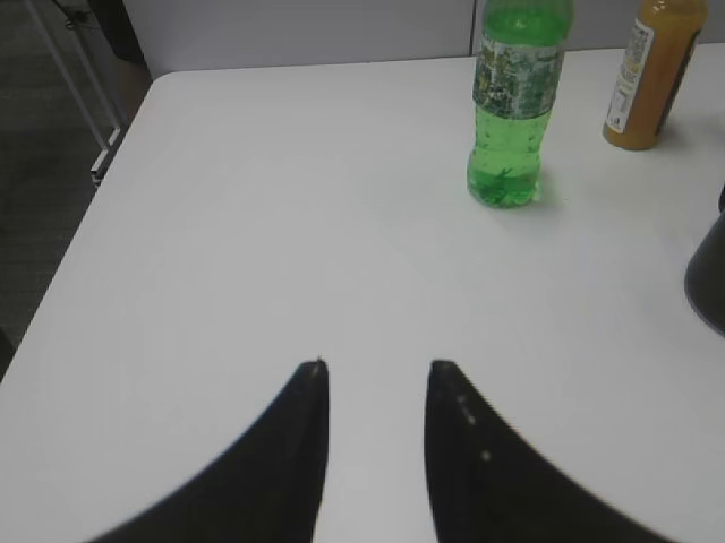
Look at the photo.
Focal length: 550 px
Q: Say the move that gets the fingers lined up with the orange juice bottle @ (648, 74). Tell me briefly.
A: Translate 22.8 cm right and 5.1 cm up.
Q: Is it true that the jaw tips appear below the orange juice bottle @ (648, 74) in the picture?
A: Yes.
